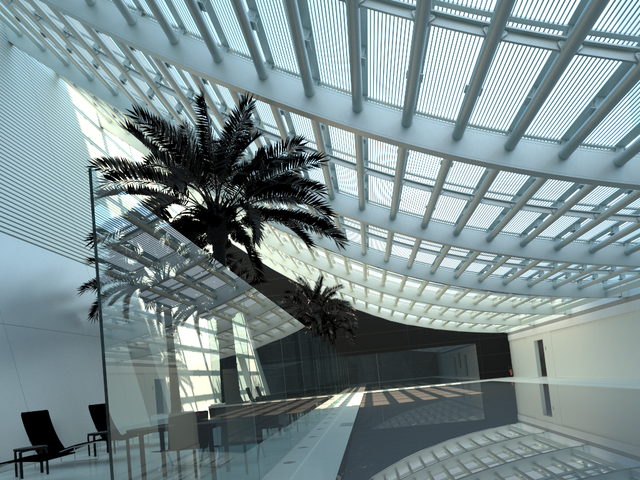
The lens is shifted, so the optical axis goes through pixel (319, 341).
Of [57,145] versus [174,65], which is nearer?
[174,65]

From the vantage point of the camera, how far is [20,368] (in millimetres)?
12591

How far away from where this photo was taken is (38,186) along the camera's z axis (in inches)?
643

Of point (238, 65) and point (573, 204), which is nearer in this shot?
point (238, 65)

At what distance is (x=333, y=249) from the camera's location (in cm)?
2235

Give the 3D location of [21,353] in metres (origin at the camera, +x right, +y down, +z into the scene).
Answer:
(-7.02, 0.28, 12.82)

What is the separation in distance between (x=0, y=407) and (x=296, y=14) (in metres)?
9.58

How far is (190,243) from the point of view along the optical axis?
5166 mm

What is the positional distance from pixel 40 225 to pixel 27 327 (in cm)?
395

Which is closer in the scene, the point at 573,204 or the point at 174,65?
the point at 174,65

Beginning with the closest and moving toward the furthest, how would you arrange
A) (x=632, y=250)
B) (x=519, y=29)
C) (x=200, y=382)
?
1. (x=200, y=382)
2. (x=519, y=29)
3. (x=632, y=250)

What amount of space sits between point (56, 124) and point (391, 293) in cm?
1657

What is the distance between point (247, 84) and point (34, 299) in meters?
8.04

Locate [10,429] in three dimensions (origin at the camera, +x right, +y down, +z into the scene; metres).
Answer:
(-6.58, 1.88, 11.59)

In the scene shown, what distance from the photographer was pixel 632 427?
8.77 metres

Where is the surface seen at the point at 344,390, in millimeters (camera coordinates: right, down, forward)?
(1369, 2818, 30998)

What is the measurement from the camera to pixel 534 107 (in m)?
8.26

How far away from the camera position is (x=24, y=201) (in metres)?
15.2

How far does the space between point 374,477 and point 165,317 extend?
355 cm

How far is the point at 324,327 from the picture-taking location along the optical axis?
1487 inches

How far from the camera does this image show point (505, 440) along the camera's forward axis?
8655 mm

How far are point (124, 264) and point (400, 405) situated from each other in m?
17.1

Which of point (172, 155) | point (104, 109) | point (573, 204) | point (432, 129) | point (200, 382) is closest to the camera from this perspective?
point (200, 382)
